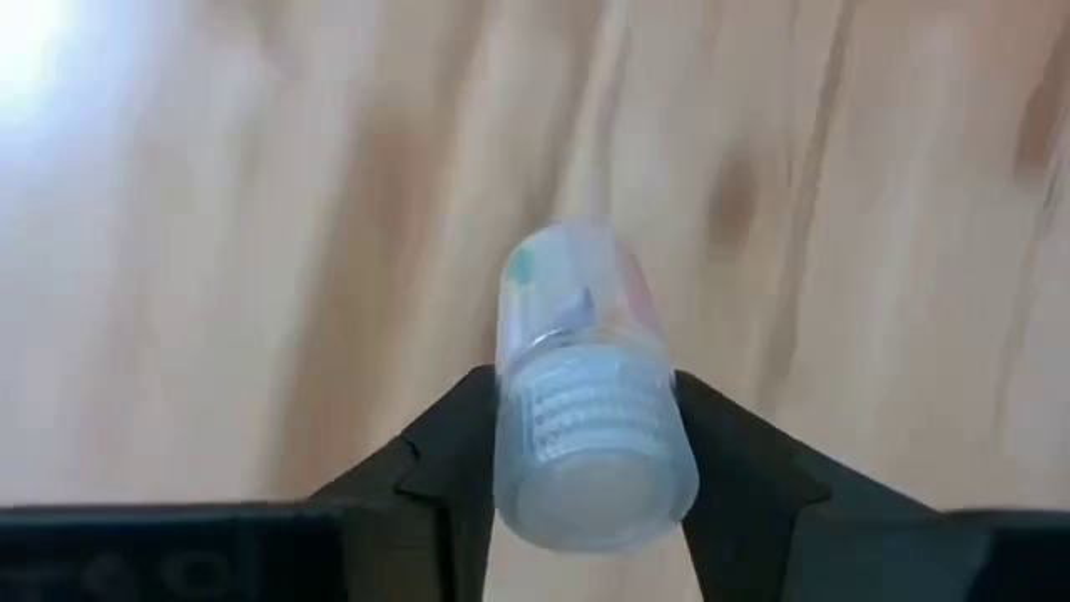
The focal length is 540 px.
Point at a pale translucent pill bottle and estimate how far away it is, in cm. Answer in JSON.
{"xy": [596, 475], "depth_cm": 8.1}
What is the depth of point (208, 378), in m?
0.21
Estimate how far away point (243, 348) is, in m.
0.21
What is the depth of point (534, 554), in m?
0.20
